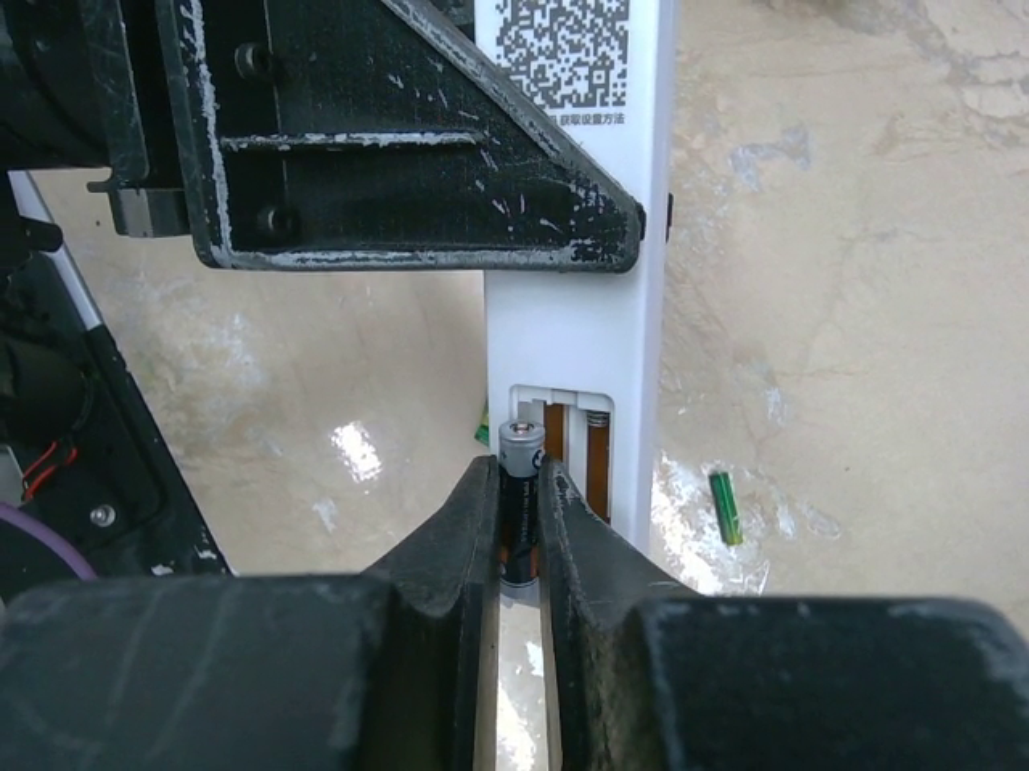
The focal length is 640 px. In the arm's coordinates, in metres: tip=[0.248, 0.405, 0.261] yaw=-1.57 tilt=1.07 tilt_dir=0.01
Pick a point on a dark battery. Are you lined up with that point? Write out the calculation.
Dark battery: pixel (523, 437)
Going straight down, the gripper lands at: (537, 500)
Error right in the picture ~ 0.001 m
Error up in the picture ~ 0.006 m
Picture right, in the arm's axes = (cos(yaw), sin(yaw)) = (cos(-1.57), sin(-1.57)) = (0.001, -1.000)
Picture up, in the arm's axes = (-sin(yaw), cos(yaw)) = (1.000, 0.001)
Move = error right * picture right + error up * picture up = 0.001 * (0.001, -1.000) + 0.006 * (1.000, 0.001) = (0.006, -0.001) m
New position = tip + move = (0.248, 0.405) + (0.006, -0.001) = (0.254, 0.404) m
Distance to move = sqrt(0.006**2 + (-0.001)**2) = 0.006 m
Lined up (within 0.02 m)? 0.006 < 0.02, so yes
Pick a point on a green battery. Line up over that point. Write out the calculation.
Green battery: pixel (719, 481)
Going straight down, the gripper lands at: (537, 500)
Error right in the picture ~ 0.110 m
Error up in the picture ~ 0.011 m
Picture right, in the arm's axes = (cos(yaw), sin(yaw)) = (cos(-1.57), sin(-1.57)) = (0.001, -1.000)
Picture up, in the arm's axes = (-sin(yaw), cos(yaw)) = (1.000, 0.001)
Move = error right * picture right + error up * picture up = 0.110 * (0.001, -1.000) + 0.011 * (1.000, 0.001) = (0.011, -0.110) m
New position = tip + move = (0.248, 0.405) + (0.011, -0.110) = (0.259, 0.295) m
Distance to move = sqrt(0.011**2 + (-0.110)**2) = 0.111 m
Lined up before moving (within 0.02 m)? 0.111 >= 0.02, so no
